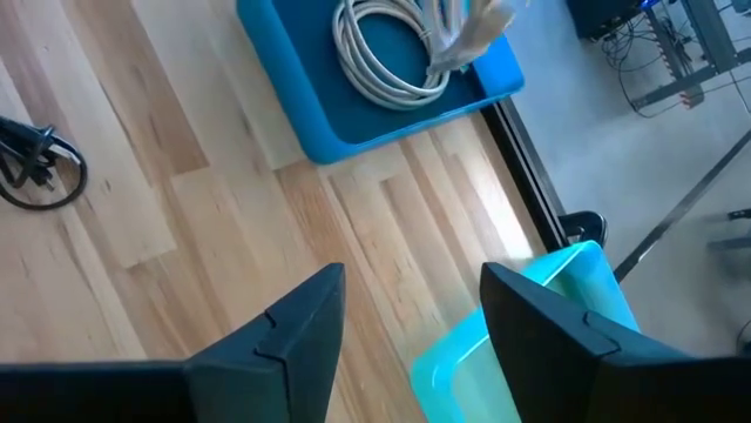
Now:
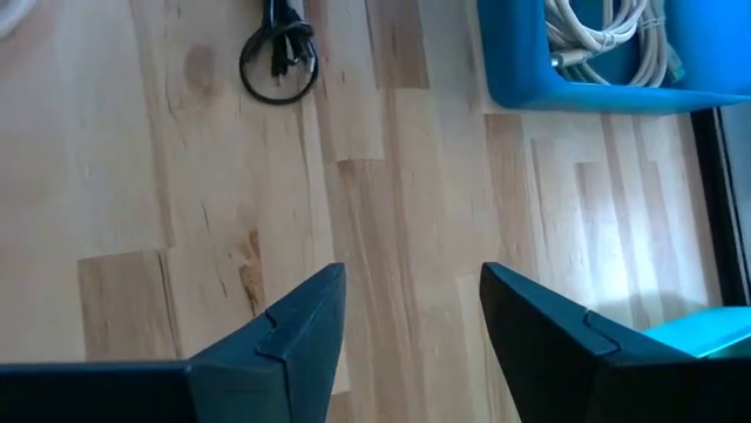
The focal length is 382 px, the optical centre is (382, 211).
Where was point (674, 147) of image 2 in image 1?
[468, 134]
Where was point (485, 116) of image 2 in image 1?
[275, 172]
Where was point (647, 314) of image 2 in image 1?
hidden
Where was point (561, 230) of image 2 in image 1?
[381, 245]
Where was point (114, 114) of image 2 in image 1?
out of view
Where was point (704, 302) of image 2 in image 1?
[530, 255]
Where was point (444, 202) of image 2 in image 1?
[254, 264]
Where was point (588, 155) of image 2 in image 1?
[390, 171]
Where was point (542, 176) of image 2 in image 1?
[349, 204]
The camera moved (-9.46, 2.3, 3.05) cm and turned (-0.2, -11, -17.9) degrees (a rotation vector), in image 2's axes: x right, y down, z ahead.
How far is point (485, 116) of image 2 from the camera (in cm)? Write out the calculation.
Match in image 1: (275, 172)
Lens distortion: small
Corrected for the turn = (275, 172) rotated by (0.2, 11, 17.9) degrees = (366, 153)
Shift in x = 366 − 485 = -119 px
Pixels from centre = 366 − 382 = -16 px
Depth = (focal length × move right − pixels from centre × move ahead) / shift = (382 × (-9.46) − (-16) × 3.05) / (-119) = (-3613.72 − (-48.8)) / (-119) = -3564.92 / (-119) = 30.0 cm
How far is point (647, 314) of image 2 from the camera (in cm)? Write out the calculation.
Match in image 1: hidden, so can't triangulate
Depth ≈ 35.4 cm
